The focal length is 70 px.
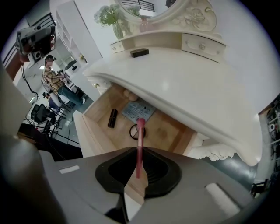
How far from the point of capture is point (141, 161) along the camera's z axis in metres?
0.095

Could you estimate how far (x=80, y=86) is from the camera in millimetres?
857

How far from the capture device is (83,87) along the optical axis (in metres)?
0.905

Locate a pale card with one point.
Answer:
[138, 111]

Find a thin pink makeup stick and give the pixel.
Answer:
(140,144)
